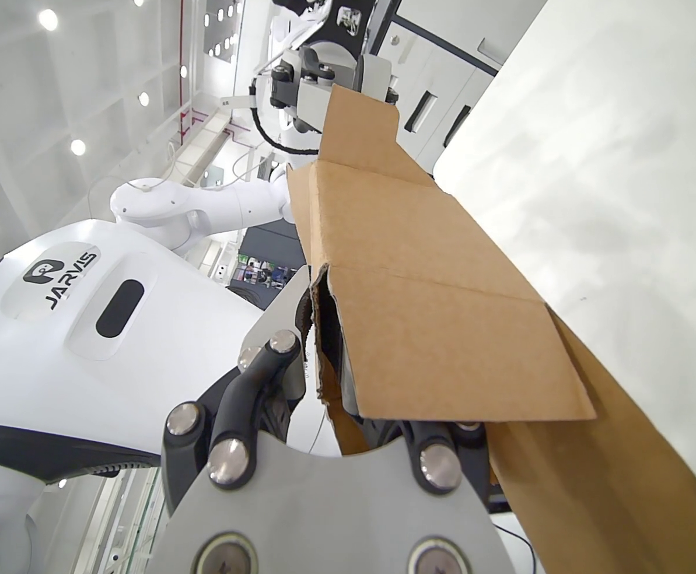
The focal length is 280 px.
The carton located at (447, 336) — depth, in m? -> 0.08 m
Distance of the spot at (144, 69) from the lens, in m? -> 3.94 m
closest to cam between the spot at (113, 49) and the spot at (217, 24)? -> the spot at (113, 49)
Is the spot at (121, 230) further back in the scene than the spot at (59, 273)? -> yes
